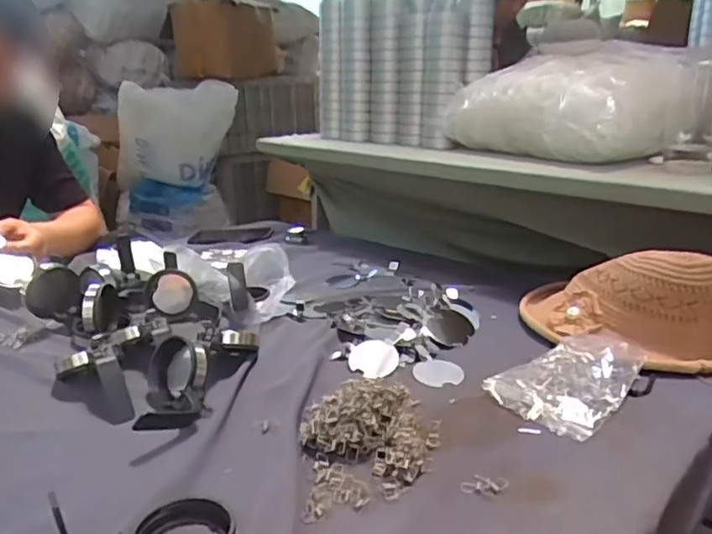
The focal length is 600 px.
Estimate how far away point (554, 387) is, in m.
0.622
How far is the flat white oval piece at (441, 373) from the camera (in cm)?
68.1
